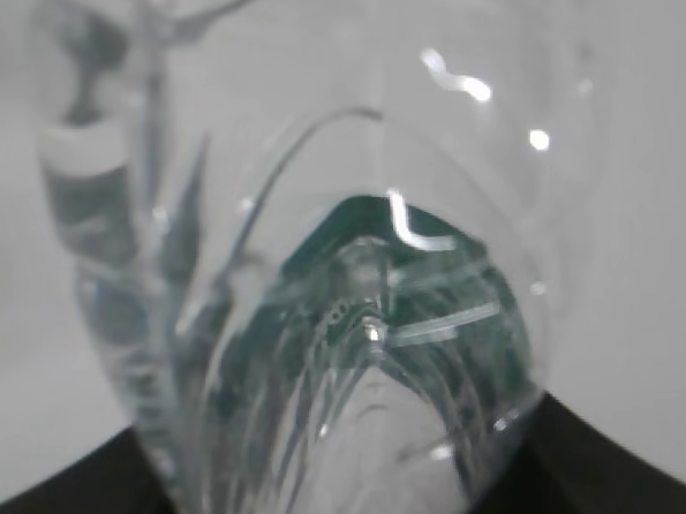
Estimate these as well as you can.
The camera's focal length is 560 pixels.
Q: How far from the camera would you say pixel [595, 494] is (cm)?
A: 6.5
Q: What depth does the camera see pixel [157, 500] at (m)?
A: 0.066
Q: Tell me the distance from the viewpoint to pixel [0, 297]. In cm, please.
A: 21.4
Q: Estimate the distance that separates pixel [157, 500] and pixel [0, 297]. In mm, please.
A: 182
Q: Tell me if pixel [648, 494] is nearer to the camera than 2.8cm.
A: No.
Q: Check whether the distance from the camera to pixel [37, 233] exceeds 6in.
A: Yes.
